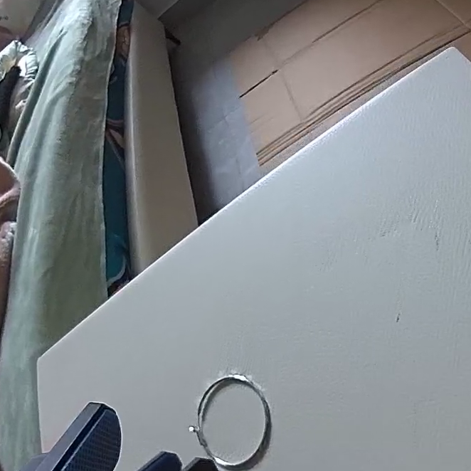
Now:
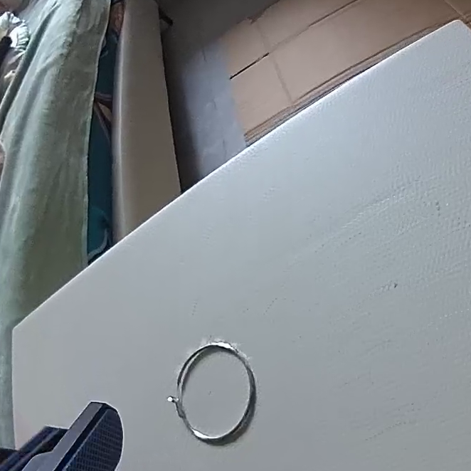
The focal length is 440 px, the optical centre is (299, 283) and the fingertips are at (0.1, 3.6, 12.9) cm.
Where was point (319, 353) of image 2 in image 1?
[328, 383]
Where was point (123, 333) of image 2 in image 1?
[144, 364]
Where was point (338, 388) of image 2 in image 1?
[347, 415]
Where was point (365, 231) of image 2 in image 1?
[369, 263]
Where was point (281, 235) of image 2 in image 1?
[290, 269]
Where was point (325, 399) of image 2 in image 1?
[336, 426]
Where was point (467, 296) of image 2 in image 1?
[468, 322]
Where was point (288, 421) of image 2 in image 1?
[304, 446]
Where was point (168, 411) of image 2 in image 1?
[190, 439]
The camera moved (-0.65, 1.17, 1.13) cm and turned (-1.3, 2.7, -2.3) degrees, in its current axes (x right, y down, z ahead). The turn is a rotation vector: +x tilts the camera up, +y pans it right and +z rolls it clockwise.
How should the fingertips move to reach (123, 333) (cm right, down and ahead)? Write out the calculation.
Match in image 1: (144, 364)
Lens distortion: too large to triangulate
Estimated depth ≈ 26.7 cm
Right of the camera ≈ -11.4 cm
Down from the camera ≈ 3.2 cm
Offset = (right, down, depth) − fingertips = (-11.4, 3.2, 26.7) − (0.1, 3.6, 12.9) = (-11.5, -0.4, 13.8) cm
Between the fingers? no
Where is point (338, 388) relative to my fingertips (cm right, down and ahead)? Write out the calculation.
Match in image 1: (347, 415)
Lens distortion: too large to triangulate
Estimated depth ≈ 18.6 cm
Right of the camera ≈ 1.7 cm
Down from the camera ≈ 4.6 cm
Offset = (right, down, depth) − fingertips = (1.7, 4.6, 18.6) − (0.1, 3.6, 12.9) = (1.6, 1.0, 5.7) cm
Between the fingers? no
